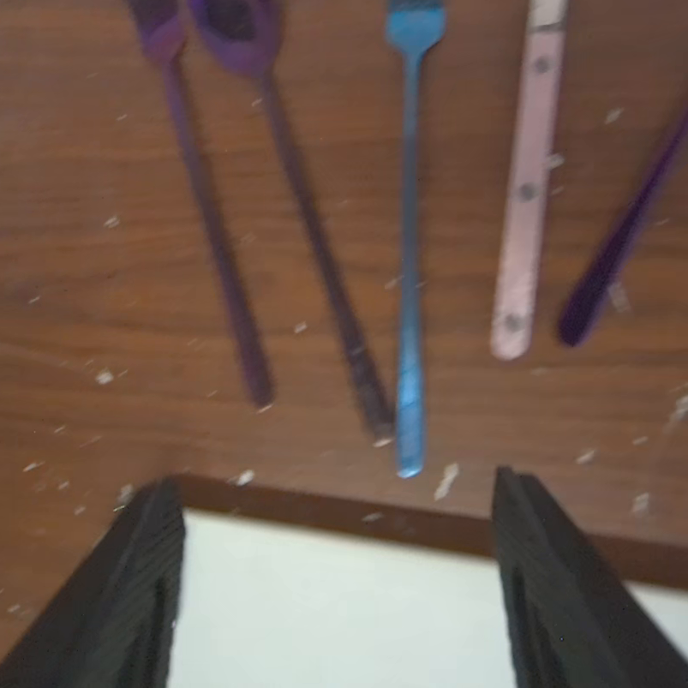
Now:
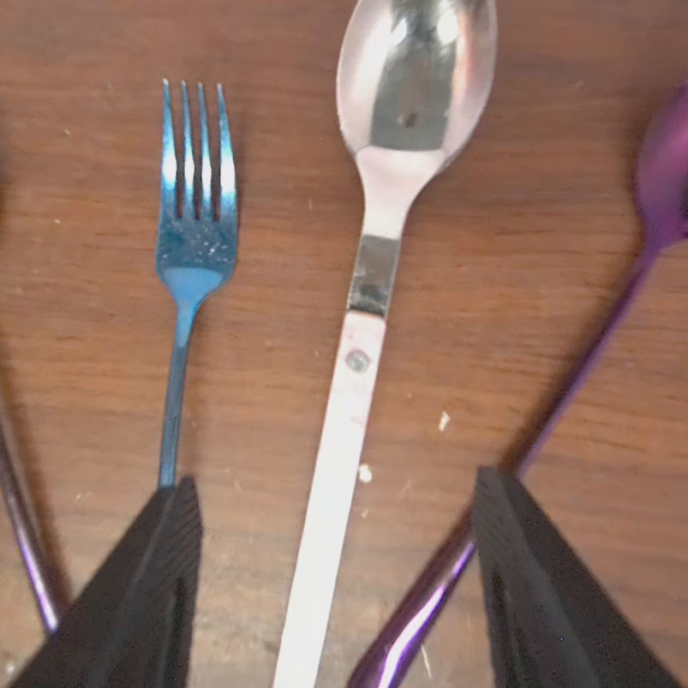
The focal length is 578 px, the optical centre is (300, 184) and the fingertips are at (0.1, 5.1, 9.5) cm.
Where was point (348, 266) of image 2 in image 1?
[527, 14]
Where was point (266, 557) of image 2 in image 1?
[483, 231]
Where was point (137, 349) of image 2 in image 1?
[379, 97]
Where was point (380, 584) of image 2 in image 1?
[576, 241]
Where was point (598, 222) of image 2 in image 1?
out of view
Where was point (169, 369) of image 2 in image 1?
[401, 104]
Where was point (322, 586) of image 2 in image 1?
[530, 236]
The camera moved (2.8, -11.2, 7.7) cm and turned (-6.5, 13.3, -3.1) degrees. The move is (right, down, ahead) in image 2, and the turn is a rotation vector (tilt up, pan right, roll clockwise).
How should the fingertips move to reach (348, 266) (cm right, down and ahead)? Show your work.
Match in image 1: (527, 14)
Lens distortion: small, but non-square pixels can throw off triangulation
Depth by eye ≈ 17.2 cm
Right of the camera = (x - centre x) * depth / focal length = (348 - 300) * 17.2 / 578 = 1.4 cm
Down from the camera = (y - centre y) * depth / focal length = (266 - 184) * 17.2 / 578 = 2.4 cm
Offset = (right, down, depth) - fingertips = (1.4, 2.4, 17.2) - (0.1, 5.1, 9.5) = (1.3, -2.7, 7.7) cm
Is that point where the fingertips would close? no
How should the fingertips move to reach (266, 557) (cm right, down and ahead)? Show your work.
Match in image 1: (483, 231)
Lens distortion: small
Without the rotation = (483, 231) rotated by (6.5, -13.3, 3.1) degrees = (342, 170)
Disparity in y = 170 - 557 = -387 px
Pixels from centre = 170 - 184 = -14 px
Depth = (focal length * move down - pixels from centre * move ahead) / disparity = (578 * (-11.2) - (-14) * 7.7) / (-387) = (-6473.6 - (-107.8)) / (-387) = -6365.8 / (-387) = 16.4 cm
Right of the camera ≈ -1.0 cm
Down from the camera ≈ 9.9 cm
Offset = (right, down, depth) - fingertips = (-1.0, 9.9, 16.4) - (0.1, 5.1, 9.5) = (-1.1, 4.8, 6.9) cm
Is that point where the fingertips would close? no
